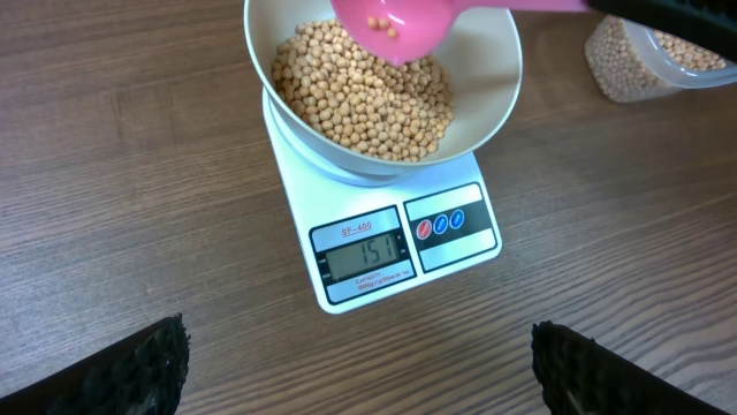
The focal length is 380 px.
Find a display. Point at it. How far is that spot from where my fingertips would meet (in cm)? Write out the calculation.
Where the fingertips would meet: pixel (365, 341), depth ≈ 9.5 cm
Display: pixel (364, 255), depth ≈ 26.8 cm
Ahead = object depth − fingertip depth = 26.8 − 9.5 = 17.3 cm
Right of the fingertips ≈ -0.3 cm
Down from the fingertips ≈ 0.0 cm
Total distance = √(ahead² + right² + down²) = √(17.3² + (-0.3)² + 0.0²) = 17.3 cm
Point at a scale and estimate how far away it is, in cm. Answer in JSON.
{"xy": [395, 231], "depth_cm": 27.5}
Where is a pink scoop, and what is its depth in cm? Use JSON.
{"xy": [420, 17], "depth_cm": 19.7}
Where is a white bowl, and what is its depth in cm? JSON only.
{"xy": [479, 51], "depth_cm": 26.2}
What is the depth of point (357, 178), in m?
0.25
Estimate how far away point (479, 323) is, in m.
0.29
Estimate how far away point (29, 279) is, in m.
0.23
